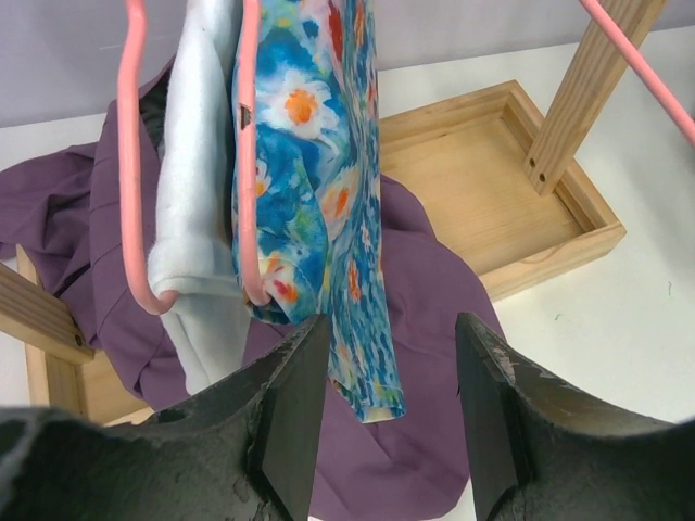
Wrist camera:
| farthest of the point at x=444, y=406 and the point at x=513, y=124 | point at x=513, y=124 |
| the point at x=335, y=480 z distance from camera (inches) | 15.6 |
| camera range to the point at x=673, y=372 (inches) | 17.3 |
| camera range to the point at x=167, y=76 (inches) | 19.5 |
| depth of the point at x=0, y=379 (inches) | 18.8 |
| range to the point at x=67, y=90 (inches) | 23.4 |
